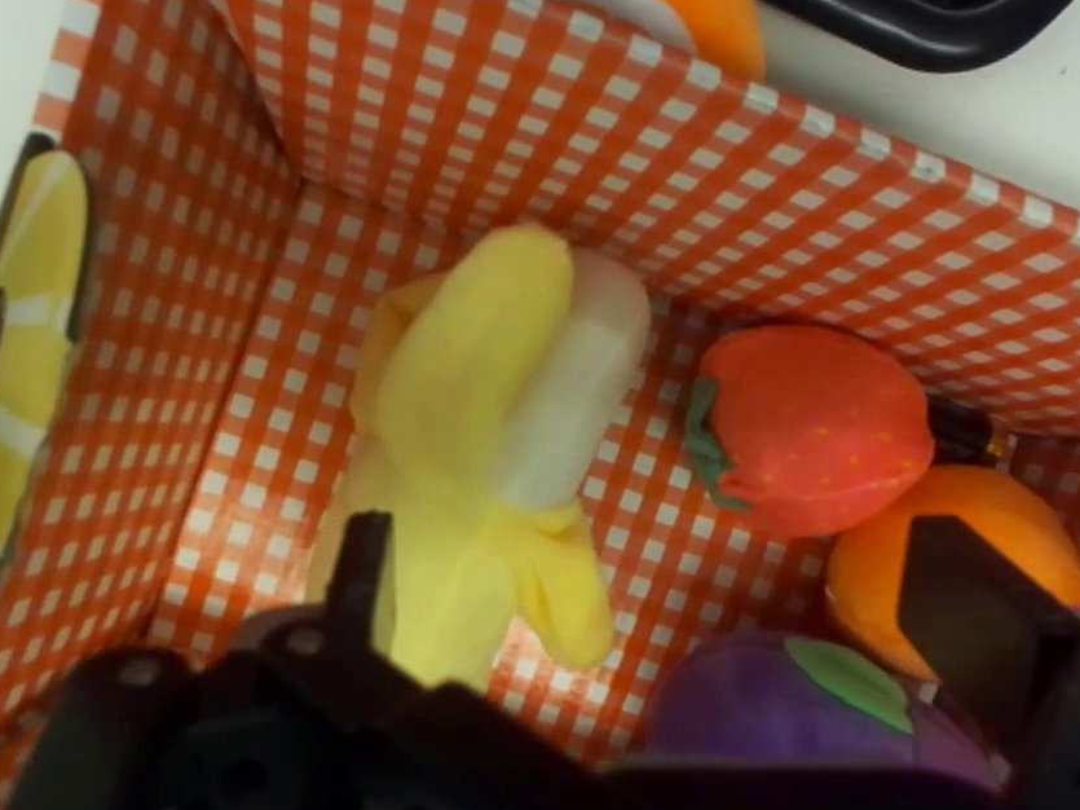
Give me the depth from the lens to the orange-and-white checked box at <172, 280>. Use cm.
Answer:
Its depth is about 19.7 centimeters.
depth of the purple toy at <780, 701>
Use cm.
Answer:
21.1 centimeters, roughly.
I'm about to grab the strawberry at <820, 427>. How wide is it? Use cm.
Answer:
5.3 centimeters
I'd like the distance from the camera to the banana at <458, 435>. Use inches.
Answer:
Somewhere near 7.3 inches.
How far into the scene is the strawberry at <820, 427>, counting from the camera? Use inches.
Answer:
Depth: 8.2 inches.
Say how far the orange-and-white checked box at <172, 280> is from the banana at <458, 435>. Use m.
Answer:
0.068 meters or so.
